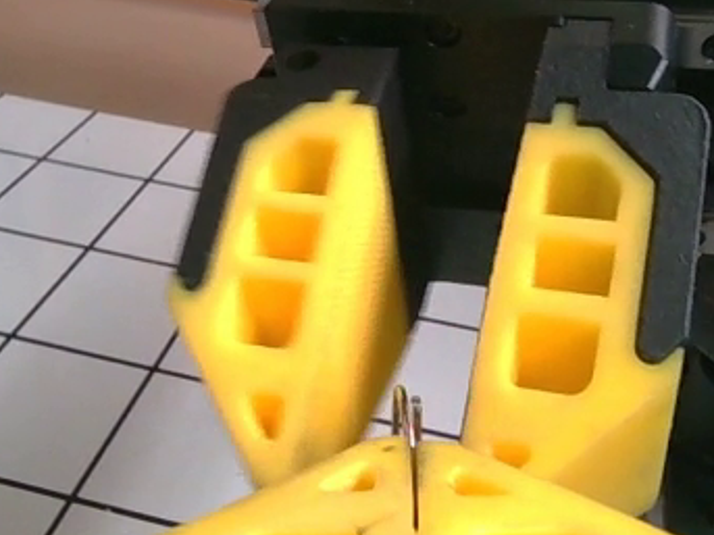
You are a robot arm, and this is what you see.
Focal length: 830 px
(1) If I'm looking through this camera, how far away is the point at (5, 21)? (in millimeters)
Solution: Maybe 845 millimeters.
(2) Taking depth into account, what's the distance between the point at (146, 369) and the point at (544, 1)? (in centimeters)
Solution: I get 45 centimeters.
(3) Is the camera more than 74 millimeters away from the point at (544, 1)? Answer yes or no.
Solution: Yes.
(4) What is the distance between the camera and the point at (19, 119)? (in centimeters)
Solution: Approximately 77 centimeters.
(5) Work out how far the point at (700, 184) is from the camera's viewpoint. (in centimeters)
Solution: The point at (700, 184) sits about 11 centimeters away.
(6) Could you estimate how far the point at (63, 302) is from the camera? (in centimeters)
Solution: Somewhere near 58 centimeters.
